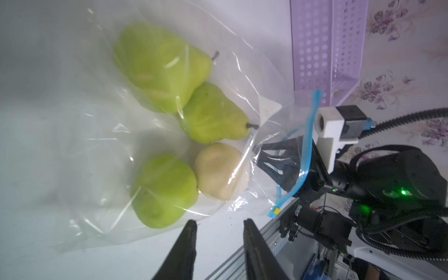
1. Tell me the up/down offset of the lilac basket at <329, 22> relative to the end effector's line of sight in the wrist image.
Up 13.5cm
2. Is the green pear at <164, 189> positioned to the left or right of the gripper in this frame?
Left
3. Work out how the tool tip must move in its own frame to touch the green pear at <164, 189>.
Left 5.5cm, down 2.1cm, forward 5.2cm
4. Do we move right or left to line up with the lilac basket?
Right
